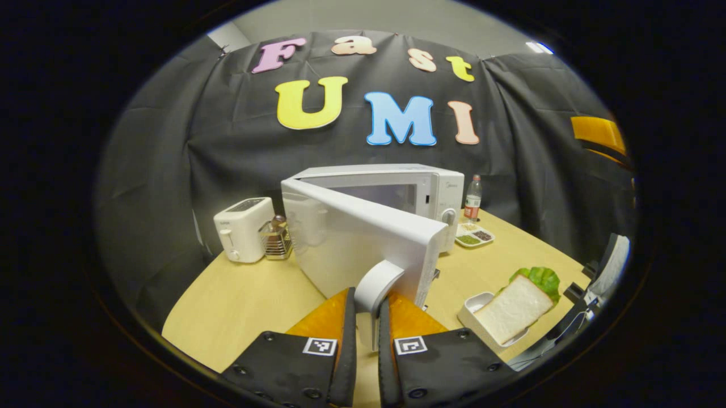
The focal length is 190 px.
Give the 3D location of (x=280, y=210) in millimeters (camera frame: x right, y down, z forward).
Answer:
(-390, 9, 789)

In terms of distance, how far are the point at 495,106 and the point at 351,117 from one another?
3.309 feet

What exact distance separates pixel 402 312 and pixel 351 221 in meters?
0.10

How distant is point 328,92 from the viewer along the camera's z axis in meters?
0.68

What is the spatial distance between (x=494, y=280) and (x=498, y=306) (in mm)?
182

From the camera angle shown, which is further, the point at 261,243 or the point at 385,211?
the point at 261,243

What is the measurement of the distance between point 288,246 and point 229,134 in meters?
0.68

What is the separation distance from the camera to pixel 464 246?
53.9 centimetres

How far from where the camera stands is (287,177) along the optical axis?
76.1 cm

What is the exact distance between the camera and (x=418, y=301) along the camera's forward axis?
127 millimetres

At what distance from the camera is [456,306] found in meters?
0.30

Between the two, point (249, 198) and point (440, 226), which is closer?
point (440, 226)

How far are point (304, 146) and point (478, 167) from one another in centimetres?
94.7

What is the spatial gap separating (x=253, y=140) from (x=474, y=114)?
4.003 feet

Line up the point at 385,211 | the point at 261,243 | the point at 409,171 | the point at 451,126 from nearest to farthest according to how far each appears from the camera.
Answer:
the point at 385,211 < the point at 409,171 < the point at 261,243 < the point at 451,126

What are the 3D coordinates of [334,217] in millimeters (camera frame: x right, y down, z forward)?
(-30, 11, 185)

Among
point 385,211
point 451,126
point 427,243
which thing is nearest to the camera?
point 427,243

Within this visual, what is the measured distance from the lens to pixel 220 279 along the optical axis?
0.37 meters

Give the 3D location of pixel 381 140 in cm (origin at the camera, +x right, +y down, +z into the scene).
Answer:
(8.4, -36.6, 79.5)

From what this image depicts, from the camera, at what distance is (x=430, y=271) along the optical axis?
0.12 metres

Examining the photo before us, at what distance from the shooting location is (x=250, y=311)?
282 mm

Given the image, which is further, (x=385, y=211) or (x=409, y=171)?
(x=409, y=171)

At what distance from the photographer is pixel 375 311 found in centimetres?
11.0
